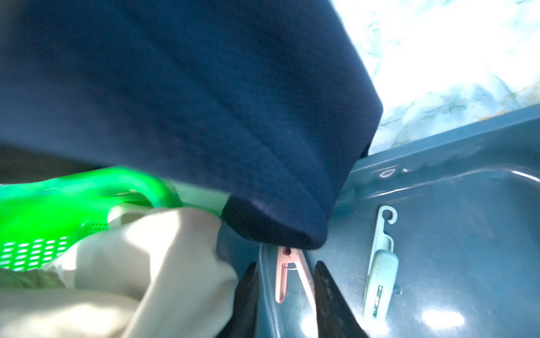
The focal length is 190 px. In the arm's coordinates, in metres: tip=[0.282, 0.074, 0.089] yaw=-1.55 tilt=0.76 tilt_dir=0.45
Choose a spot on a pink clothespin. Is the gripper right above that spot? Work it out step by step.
Pink clothespin: pixel (289, 255)
Going straight down, the gripper lands at: (312, 247)
Error right in the picture ≈ -0.017 m
Error up in the picture ≈ -0.006 m
Picture right, in the arm's axes = (cos(yaw), sin(yaw)) = (cos(-1.55), sin(-1.55)) = (0.021, -1.000)
Picture up, in the arm's axes = (-sin(yaw), cos(yaw)) = (1.000, 0.021)
Move = error right × picture right + error up × picture up = -0.017 × (0.021, -1.000) + (-0.006) × (1.000, 0.021) = (-0.006, 0.017) m
Goal = tip + move = (0.282, 0.074) + (-0.006, 0.017) = (0.276, 0.091) m
Length of the move = √((-0.006)² + 0.017²) = 0.018 m
Lined up (within 0.02 m)? 0.018 < 0.02, so yes
